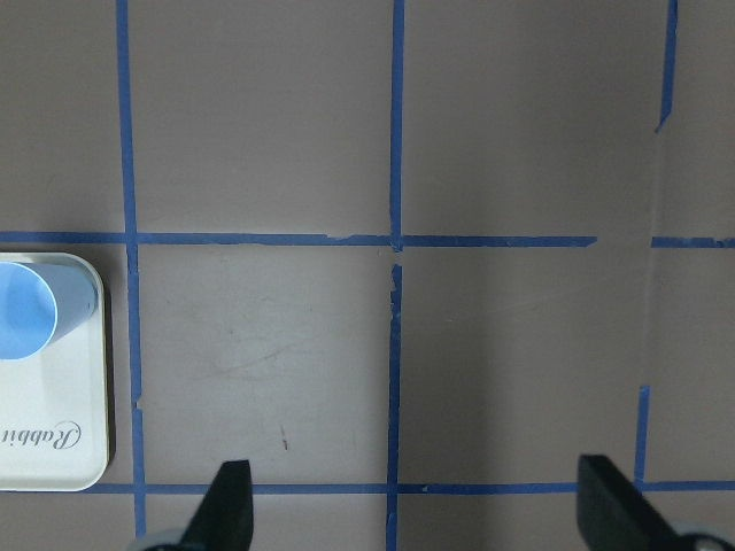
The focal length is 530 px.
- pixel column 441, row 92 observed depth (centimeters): 47.8
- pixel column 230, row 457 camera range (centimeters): 51.0
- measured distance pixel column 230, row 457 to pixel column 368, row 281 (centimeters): 21.5
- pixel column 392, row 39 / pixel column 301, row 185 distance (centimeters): 15.2
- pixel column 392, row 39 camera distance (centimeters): 47.2
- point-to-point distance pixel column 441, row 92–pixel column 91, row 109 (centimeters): 31.2
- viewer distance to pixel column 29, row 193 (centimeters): 47.8
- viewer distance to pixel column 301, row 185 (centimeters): 48.4
